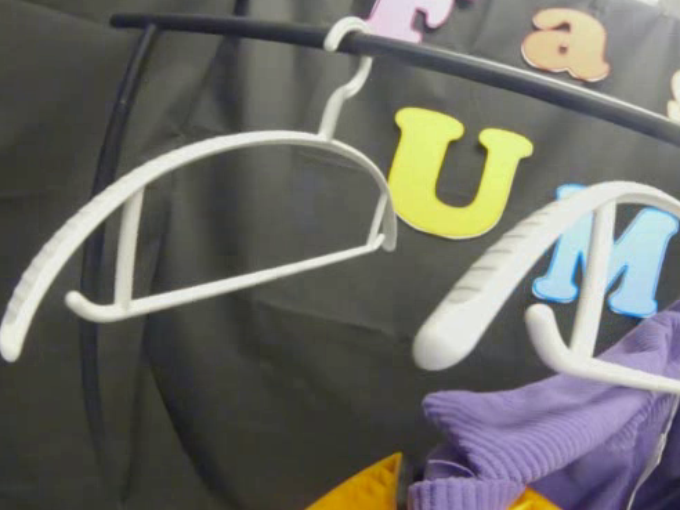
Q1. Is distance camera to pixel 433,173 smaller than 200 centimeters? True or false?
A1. true

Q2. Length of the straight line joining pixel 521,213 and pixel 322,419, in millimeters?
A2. Around 816 millimeters, point to point.

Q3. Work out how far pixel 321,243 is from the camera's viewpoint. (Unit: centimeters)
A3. I'd say 111.3 centimeters.

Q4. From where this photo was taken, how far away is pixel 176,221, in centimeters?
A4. It's 113.4 centimeters away.

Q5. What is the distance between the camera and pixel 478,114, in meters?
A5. 1.072 meters, roughly.

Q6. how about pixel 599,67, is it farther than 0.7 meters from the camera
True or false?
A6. true

